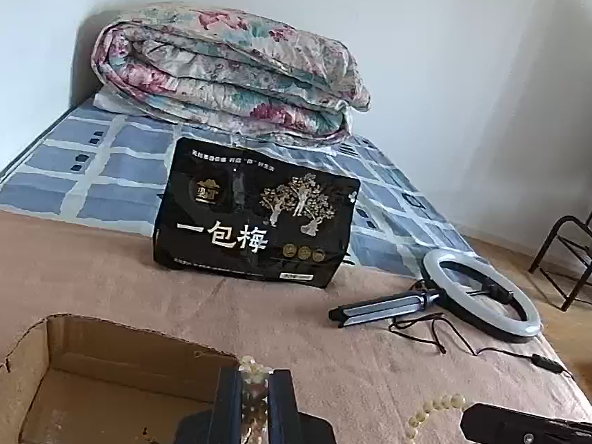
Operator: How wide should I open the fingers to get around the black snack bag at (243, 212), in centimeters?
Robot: 14.7 centimeters
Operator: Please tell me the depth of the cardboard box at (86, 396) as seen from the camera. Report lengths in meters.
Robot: 0.322 meters
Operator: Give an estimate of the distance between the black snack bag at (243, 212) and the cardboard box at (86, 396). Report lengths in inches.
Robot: 10.9 inches
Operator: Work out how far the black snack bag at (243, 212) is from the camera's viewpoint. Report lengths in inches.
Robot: 19.6 inches
